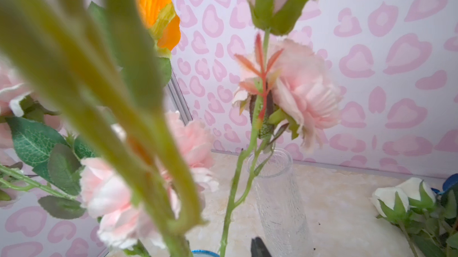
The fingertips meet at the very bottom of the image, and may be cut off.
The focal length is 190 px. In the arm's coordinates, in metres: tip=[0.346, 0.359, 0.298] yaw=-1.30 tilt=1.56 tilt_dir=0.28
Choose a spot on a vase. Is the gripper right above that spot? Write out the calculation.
Vase: pixel (289, 241)
Going straight down, the gripper lands at: (216, 249)
Offset right in the image ~ 0.045 m
Offset up in the image ~ 0.141 m
Image right, in the arm's axes = (cos(yaw), sin(yaw)) = (cos(-1.30), sin(-1.30)) = (0.267, -0.964)
Image up, in the arm's axes = (-sin(yaw), cos(yaw)) = (0.964, 0.267)
Move = offset right * image right + offset up * image up = 0.045 * (0.267, -0.964) + 0.141 * (0.964, 0.267) = (0.148, -0.006) m
Target = tip + move = (0.346, 0.359) + (0.148, -0.006) = (0.494, 0.353) m
Length of the move = sqrt(0.148**2 + (-0.006)**2) = 0.148 m
Lined up (within 0.02 m)? 0.148 >= 0.02, so no
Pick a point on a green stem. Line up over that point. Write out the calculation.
Green stem: pixel (401, 225)
Going straight down, the gripper lands at: (216, 249)
Offset right in the image ~ 0.231 m
Offset up in the image ~ 0.157 m
Image right, in the arm's axes = (cos(yaw), sin(yaw)) = (cos(-1.30), sin(-1.30)) = (0.267, -0.964)
Image up, in the arm's axes = (-sin(yaw), cos(yaw)) = (0.964, 0.267)
Move = offset right * image right + offset up * image up = 0.231 * (0.267, -0.964) + 0.157 * (0.964, 0.267) = (0.213, -0.181) m
Target = tip + move = (0.346, 0.359) + (0.213, -0.181) = (0.559, 0.178) m
Length of the move = sqrt(0.213**2 + (-0.181)**2) = 0.280 m
Lined up before the move (within 0.02 m)? 0.280 >= 0.02, so no
